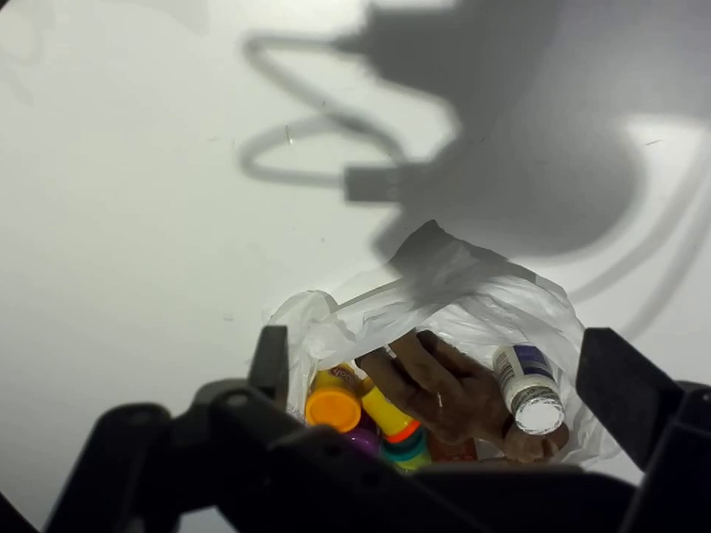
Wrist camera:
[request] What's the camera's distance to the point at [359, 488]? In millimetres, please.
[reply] 82 millimetres.
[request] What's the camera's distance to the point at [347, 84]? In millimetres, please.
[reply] 418 millimetres.
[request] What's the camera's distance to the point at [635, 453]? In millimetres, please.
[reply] 135 millimetres.
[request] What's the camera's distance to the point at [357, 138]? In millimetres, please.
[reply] 437 millimetres.
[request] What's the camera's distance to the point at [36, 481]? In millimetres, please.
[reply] 654 millimetres.
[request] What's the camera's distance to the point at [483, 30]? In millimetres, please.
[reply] 397 millimetres.
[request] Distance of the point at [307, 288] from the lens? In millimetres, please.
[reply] 504 millimetres.
